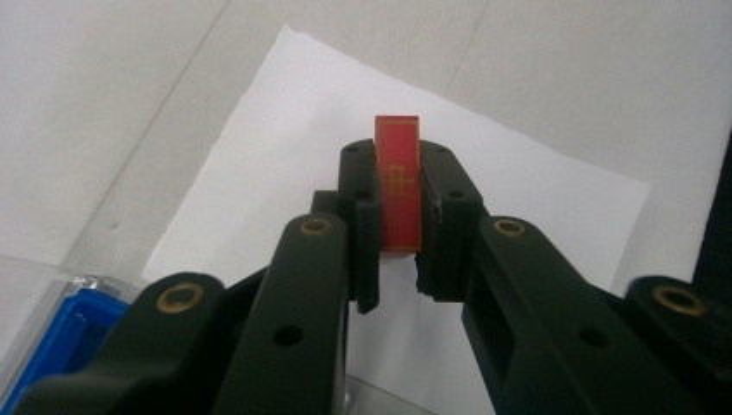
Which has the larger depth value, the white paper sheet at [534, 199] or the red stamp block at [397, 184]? The white paper sheet
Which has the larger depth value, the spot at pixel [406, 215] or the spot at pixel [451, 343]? The spot at pixel [451, 343]
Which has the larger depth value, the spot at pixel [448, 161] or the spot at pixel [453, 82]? The spot at pixel [453, 82]
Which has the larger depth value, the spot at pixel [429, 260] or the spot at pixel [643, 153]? The spot at pixel [643, 153]
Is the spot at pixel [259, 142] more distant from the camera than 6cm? Yes
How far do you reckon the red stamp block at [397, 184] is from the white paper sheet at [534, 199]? About 6.0cm
